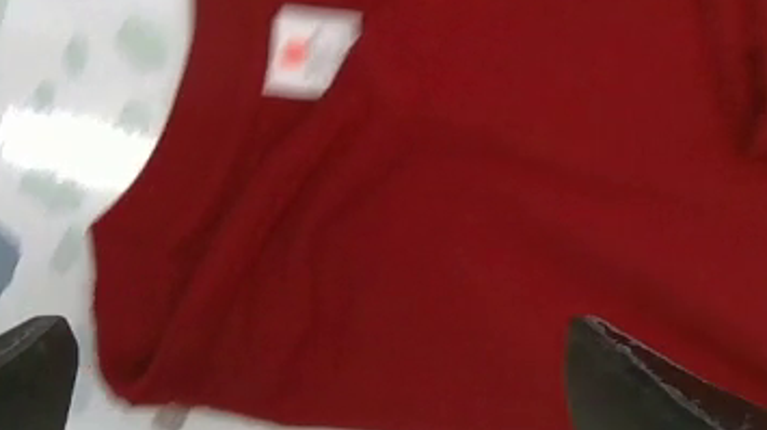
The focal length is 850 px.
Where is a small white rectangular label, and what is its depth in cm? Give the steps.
Position in the image: (312, 39)
Edges: (306, 98), (319, 6)
Span in pixels = √((319 − 306)² + (98 − 6)²) = 93 px
True span ≈ 2.9 cm
Distance from the camera = focal length × true span ÷ span in pixels = 850 × 2.9 ÷ 93 = 26.5 cm
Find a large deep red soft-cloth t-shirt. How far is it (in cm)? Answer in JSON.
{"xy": [690, 74], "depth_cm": 27.0}
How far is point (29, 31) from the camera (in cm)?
25.7
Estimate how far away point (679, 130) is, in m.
0.267
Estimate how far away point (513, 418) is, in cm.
25.6
